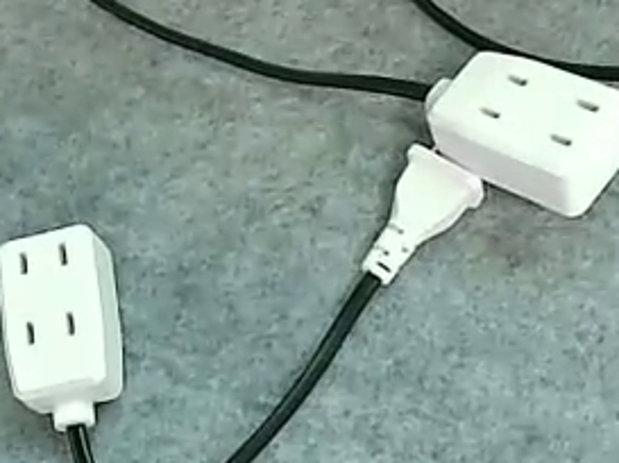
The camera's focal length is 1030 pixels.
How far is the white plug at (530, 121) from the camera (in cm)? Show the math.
True size ≈ 3.4 cm
Edges: (507, 190), (550, 66)
Size in the image = √((550 − 507)² + (190 − 66)²) = 131 px
Depth = focal length × true size ÷ size in the image = 1030 × 3.4 ÷ 131 = 26.7 cm
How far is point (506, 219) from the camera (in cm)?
28.3
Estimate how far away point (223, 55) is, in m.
0.308
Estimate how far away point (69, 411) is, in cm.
26.3
